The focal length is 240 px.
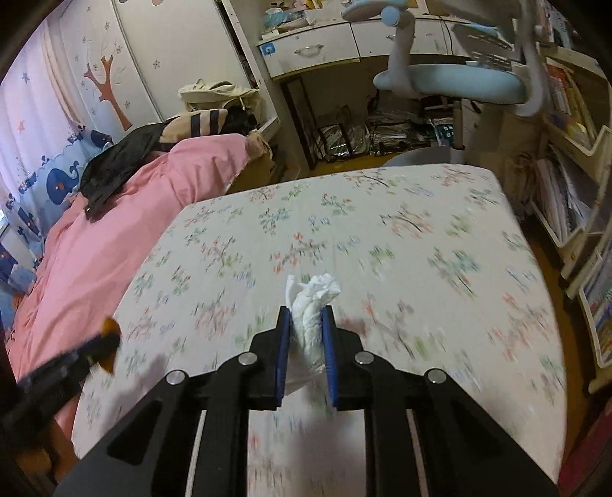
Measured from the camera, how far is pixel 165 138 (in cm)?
57.5

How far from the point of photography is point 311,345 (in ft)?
0.377

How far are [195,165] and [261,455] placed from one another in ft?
1.858

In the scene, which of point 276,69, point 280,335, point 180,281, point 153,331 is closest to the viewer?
point 280,335

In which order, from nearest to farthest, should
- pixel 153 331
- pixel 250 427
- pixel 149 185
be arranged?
pixel 250 427
pixel 153 331
pixel 149 185

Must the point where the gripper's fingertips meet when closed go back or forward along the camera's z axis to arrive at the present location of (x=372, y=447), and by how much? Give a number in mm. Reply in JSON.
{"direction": "back", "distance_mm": 88}

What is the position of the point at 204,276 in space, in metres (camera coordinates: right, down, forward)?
(-0.118, 0.022, 0.256)

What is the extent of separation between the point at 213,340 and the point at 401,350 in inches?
6.19

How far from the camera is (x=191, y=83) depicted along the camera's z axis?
0.821 meters

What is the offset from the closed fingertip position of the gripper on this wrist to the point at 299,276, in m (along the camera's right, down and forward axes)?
(-0.007, -0.019, 0.087)

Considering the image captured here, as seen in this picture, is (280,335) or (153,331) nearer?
(280,335)

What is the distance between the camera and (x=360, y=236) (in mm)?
227

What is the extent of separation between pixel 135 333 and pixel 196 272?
0.116m

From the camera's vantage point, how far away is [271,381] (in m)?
0.068

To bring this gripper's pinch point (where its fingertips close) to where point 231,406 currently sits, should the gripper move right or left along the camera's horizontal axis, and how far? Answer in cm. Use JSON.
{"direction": "left", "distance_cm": 2.1}

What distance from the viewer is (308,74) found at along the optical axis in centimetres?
117.2

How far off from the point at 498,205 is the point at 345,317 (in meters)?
0.210

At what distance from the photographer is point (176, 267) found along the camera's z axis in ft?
0.936

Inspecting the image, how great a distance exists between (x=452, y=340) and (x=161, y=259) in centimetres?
36.9

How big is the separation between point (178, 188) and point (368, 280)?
0.454 metres

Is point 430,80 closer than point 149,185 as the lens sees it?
Yes

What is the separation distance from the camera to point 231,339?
18.9cm

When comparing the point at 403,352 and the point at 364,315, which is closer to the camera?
the point at 403,352

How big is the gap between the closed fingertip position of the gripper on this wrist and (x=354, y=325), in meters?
0.054

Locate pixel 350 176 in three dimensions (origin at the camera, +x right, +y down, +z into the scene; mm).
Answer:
(61, -109, 302)

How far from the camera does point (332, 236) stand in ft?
0.781

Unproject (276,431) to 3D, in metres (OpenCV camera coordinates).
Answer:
(-0.020, 0.117, 0.126)
